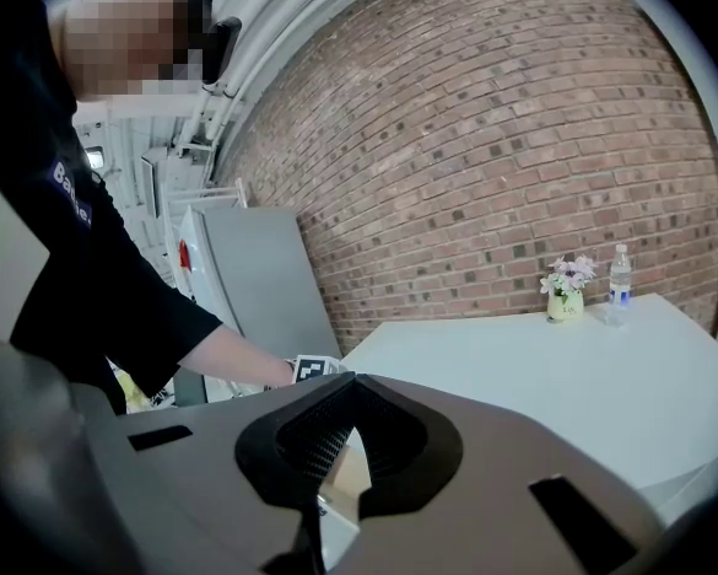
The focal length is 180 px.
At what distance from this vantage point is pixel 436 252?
68.3cm

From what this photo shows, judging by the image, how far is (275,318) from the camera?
81.8 cm

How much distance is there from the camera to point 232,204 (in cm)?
122.2

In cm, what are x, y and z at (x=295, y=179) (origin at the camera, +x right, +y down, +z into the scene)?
(-37.7, -63.2, 96.5)

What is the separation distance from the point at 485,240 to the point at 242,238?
97.0cm

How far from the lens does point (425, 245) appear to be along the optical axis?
0.698 metres

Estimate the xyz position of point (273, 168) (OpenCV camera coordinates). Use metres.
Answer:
(-0.576, -0.789, 1.042)

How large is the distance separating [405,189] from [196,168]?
83.87 inches

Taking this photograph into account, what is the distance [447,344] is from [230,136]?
7.604ft

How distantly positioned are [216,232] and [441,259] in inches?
35.70

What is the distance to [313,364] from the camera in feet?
1.031

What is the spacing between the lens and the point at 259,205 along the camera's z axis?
1.248m

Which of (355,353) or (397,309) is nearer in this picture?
(355,353)

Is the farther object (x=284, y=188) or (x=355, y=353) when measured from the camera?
(x=284, y=188)

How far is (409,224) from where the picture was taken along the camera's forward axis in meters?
0.704

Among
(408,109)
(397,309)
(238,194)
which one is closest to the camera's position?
(408,109)

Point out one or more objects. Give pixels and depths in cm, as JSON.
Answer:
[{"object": "brick wall", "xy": [489, 150], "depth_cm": 45.3}]

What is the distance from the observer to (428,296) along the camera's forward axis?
760mm
